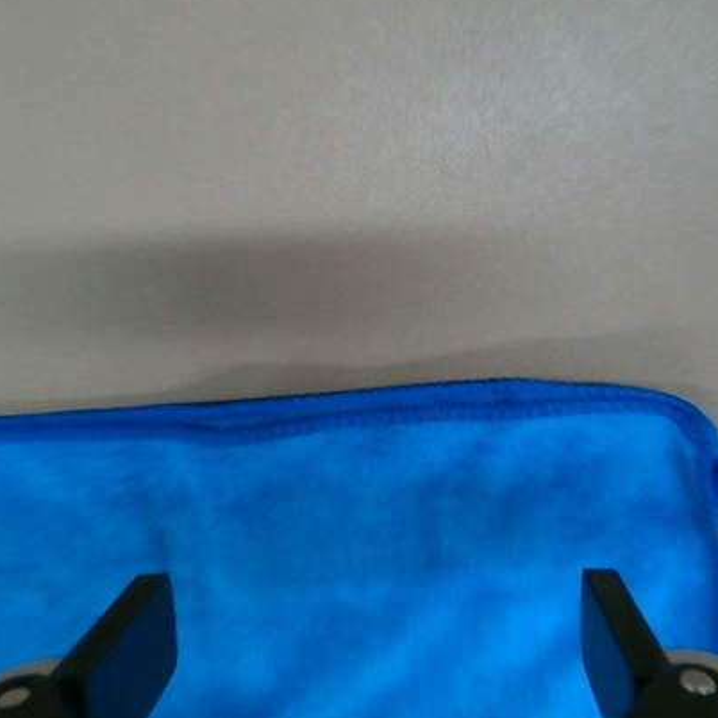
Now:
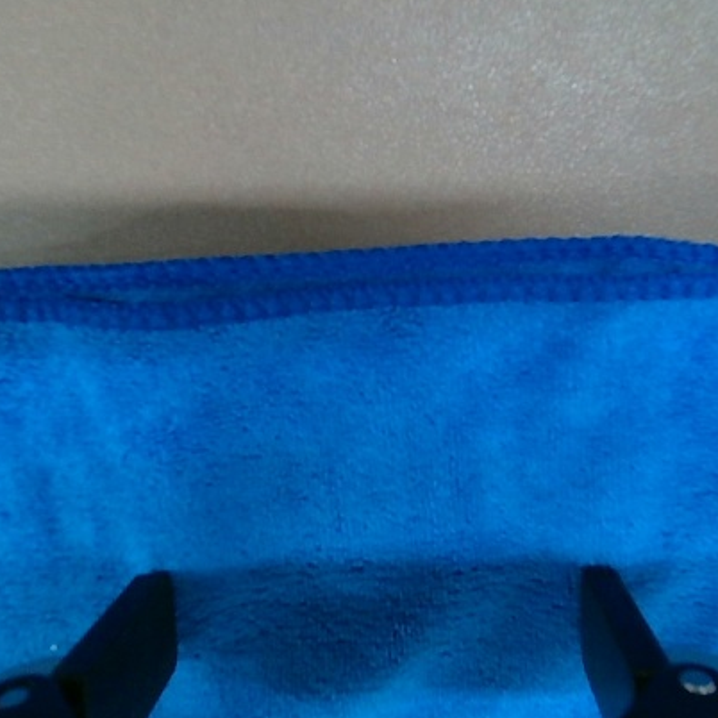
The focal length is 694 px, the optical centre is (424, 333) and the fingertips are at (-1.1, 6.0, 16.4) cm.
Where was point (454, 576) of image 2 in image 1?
[423, 590]
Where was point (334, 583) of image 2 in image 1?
[349, 590]
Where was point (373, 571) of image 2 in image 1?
[371, 588]
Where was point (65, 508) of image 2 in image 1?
[174, 553]
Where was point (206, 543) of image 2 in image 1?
[264, 575]
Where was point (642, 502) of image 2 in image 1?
[538, 540]
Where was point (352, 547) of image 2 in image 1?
[357, 573]
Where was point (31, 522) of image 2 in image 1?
[153, 563]
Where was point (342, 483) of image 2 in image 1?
[350, 533]
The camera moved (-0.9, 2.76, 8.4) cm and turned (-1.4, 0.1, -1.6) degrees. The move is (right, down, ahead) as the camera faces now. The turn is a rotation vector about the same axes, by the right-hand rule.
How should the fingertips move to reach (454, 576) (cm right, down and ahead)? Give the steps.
Match in image 1: (423, 590)
Lens distortion: small
Corrected for the turn = (423, 590) rotated by (1.4, -0.1, 1.6) degrees = (415, 571)
Parallax in x = 415 - 454 = -39 px
Pixels from centre = 415 - 424 = -9 px
Depth = (focal length × move right - pixels from centre × move ahead) / parallax = (694 × (-0.9) - (-9) × 8.4) / (-39) = (-624.6 - (-75.6)) / (-39) = -549 / (-39) = 14.1 cm
Right of the camera = (x - centre x) × depth / focal length = (454 - 424) × 14.1 / 694 = 0.6 cm
Down from the camera = (y - centre y) × depth / focal length = (576 - 333) × 14.1 / 694 = 4.9 cm
Offset = (right, down, depth) - fingertips = (0.6, 4.9, 14.1) - (-1.1, 6.0, 16.4) = (1.7, -1.1, -2.3) cm
Between the fingers? maybe
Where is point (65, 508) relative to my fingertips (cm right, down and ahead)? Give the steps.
Match in image 1: (174, 553)
Lens distortion: small
Corrected for the turn = (174, 553) rotated by (1.4, -0.1, 1.6) degrees = (169, 528)
Parallax in x = 169 - 65 = 104 px
Pixels from centre = 169 - 424 = -255 px
Depth = (focal length × move right - pixels from centre × move ahead) / parallax = (694 × (-0.9) - (-255) × 8.4) / 104 = (-624.6 - (-2142)) / 104 = 1517.4 / 104 = 14.6 cm
Right of the camera = (x - centre x) × depth / focal length = (65 - 424) × 14.6 / 694 = -7.6 cm
Down from the camera = (y - centre y) × depth / focal length = (508 - 333) × 14.6 / 694 = 3.7 cm
Offset = (right, down, depth) - fingertips = (-7.6, 3.7, 14.6) - (-1.1, 6.0, 16.4) = (-6.5, -2.3, -1.8) cm
Between the fingers? no
